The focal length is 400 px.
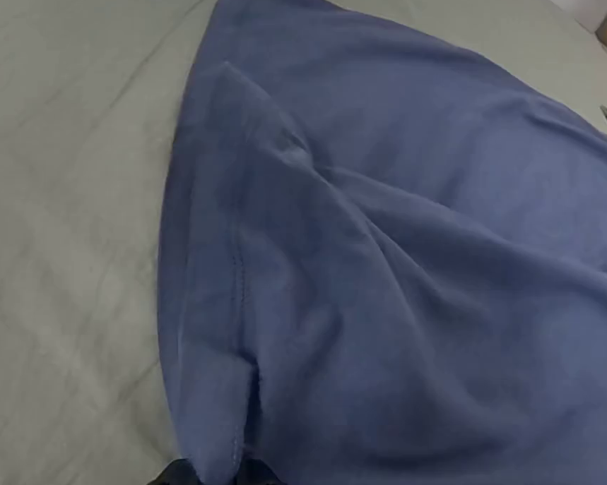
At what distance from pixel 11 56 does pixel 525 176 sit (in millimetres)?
301

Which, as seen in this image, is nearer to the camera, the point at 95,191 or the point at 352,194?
the point at 95,191

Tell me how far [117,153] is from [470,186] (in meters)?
0.168

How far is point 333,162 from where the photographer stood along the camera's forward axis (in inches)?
6.92

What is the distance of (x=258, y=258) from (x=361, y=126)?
0.325ft

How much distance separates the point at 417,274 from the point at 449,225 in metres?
0.031

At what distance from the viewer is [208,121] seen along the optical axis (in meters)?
0.168

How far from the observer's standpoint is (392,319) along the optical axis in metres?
0.134

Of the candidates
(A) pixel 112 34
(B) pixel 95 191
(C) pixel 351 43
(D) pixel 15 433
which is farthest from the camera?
(C) pixel 351 43

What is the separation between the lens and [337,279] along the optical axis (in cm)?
13.8

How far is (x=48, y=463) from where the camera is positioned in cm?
8.3

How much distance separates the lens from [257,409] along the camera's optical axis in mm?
110

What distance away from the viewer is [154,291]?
12.1cm

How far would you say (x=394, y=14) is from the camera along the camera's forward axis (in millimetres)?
315

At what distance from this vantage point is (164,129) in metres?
0.162

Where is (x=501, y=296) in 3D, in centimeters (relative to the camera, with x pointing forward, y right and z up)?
(16.4, 8.7, -2.1)

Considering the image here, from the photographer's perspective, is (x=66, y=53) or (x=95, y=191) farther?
(x=66, y=53)

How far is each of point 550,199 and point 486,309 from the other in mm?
110

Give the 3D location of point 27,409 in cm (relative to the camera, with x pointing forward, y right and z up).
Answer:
(8.9, -7.8, -4.7)

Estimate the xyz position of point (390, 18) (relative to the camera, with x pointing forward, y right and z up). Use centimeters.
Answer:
(30.7, 8.0, 18.8)

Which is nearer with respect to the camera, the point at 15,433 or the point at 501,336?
the point at 15,433

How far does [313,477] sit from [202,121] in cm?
14.7

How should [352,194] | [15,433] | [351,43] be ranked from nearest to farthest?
[15,433], [352,194], [351,43]
